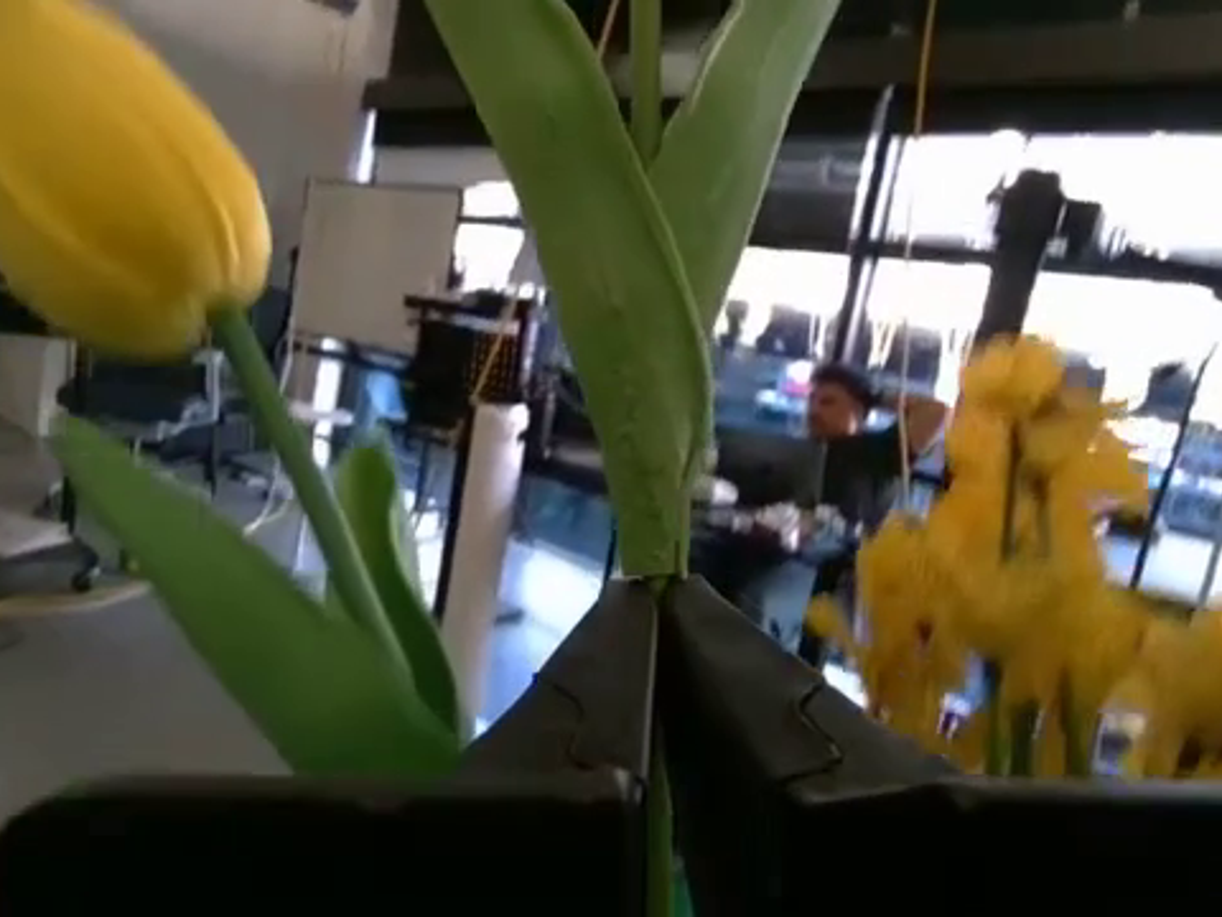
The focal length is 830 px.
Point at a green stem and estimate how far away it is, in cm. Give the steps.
Location: (230, 322)
Edges: (227, 310), (379, 641)
Apparent span = sqrt((379 - 227)^2 + (641 - 310)^2) = 364 px
Physical span ≈ 5.4 cm
Distance from the camera = focal length * physical span / apparent span = 830 * 5.4 / 364 = 12.3 cm
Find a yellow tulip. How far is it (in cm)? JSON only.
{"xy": [100, 174], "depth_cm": 11.0}
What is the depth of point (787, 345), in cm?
316.0
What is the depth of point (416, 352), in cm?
265.8
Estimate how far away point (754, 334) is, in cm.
324.3
